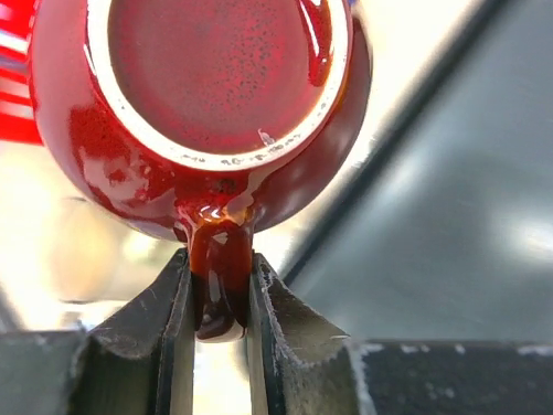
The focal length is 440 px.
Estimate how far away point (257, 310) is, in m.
0.094
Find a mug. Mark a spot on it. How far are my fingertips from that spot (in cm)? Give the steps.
Where the fingertips would meet: pixel (223, 259), depth ~ 14.9 cm
Mug: pixel (200, 63), depth ~ 9.7 cm
Forward = object depth - fingertip depth = 9.7 - 14.9 = -5.2 cm
Right of the fingertips ~ -0.5 cm
Down from the fingertips ~ -5.0 cm
Total distance = sqrt(forward**2 + right**2 + down**2) = sqrt((-5.2)**2 + (-0.5)**2 + (-5.0)**2) = 7.2 cm
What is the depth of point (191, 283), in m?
0.112
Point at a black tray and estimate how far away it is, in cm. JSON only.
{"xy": [445, 244], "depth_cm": 27.6}
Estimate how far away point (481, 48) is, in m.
0.276
